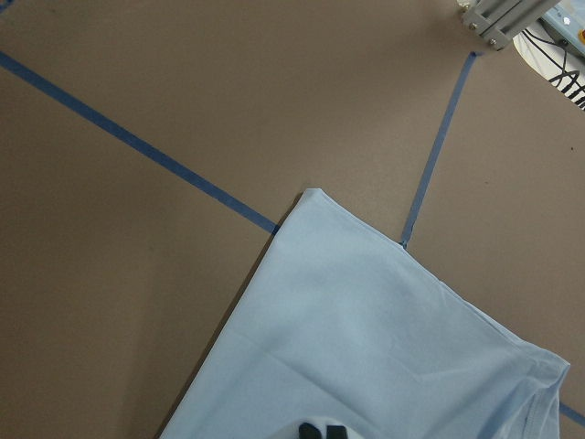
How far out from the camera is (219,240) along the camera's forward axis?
349 mm

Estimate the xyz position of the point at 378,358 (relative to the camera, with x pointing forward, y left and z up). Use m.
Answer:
(0.373, -0.075, -0.119)

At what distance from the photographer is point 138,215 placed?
0.331m

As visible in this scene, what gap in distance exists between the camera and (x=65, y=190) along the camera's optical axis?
1.035 ft

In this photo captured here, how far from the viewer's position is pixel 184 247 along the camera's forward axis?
337 millimetres

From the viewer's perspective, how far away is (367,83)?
457mm

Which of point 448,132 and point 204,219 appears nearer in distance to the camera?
point 204,219

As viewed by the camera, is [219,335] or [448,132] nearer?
[219,335]

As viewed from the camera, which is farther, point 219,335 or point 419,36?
point 419,36

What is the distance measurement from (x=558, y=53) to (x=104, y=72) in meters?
0.793

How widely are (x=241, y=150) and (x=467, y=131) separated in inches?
10.90

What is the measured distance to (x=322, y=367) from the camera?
13.82 inches

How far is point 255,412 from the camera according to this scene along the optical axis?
0.322 m

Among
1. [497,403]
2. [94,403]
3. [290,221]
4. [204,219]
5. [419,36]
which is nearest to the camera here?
[94,403]

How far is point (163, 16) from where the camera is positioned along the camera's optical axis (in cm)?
38.7

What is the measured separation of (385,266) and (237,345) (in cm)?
15.8

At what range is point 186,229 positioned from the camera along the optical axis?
1.121 feet

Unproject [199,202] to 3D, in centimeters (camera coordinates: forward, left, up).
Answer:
(35.2, 7.7, 1.6)

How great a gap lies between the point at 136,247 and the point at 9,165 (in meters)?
0.107

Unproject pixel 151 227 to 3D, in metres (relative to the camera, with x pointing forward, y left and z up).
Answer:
(0.332, 0.110, -0.004)

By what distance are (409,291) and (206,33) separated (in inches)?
12.17

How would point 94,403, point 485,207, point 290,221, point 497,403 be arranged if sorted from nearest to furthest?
point 94,403 < point 290,221 < point 497,403 < point 485,207

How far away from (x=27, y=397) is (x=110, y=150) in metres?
0.183
